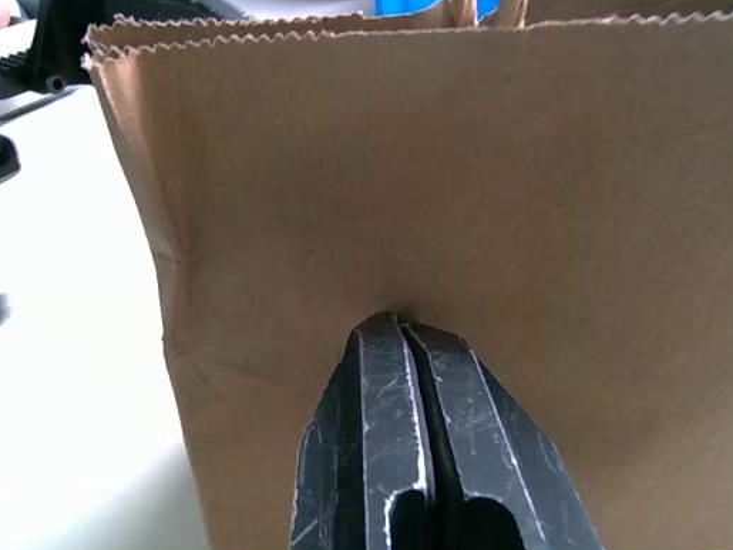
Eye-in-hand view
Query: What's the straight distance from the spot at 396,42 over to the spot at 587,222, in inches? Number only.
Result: 1.5
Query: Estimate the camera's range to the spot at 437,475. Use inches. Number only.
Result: 2.4
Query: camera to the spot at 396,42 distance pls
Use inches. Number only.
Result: 3.0
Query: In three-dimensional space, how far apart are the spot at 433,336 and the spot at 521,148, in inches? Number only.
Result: 1.2
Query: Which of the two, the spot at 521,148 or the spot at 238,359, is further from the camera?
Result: spot at 238,359
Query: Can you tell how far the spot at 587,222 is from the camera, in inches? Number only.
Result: 3.4
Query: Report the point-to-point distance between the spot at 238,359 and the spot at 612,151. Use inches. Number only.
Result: 2.9
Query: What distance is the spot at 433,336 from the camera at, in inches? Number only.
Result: 3.5
